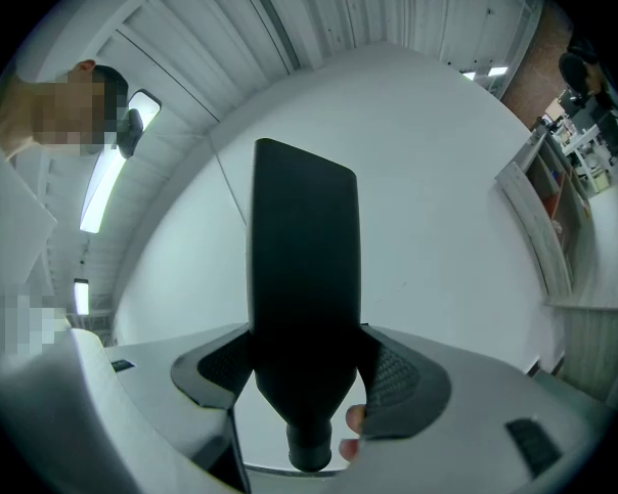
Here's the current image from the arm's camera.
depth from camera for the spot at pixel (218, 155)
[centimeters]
88.8 cm, roughly.
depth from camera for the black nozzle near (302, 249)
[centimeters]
9.6 cm, roughly.
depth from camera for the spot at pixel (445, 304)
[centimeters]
44.1 cm, roughly.
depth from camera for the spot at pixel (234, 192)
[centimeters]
77.1 cm, roughly.
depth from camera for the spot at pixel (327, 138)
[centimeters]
68.0 cm, roughly.
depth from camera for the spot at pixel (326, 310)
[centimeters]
9.6 cm, roughly.
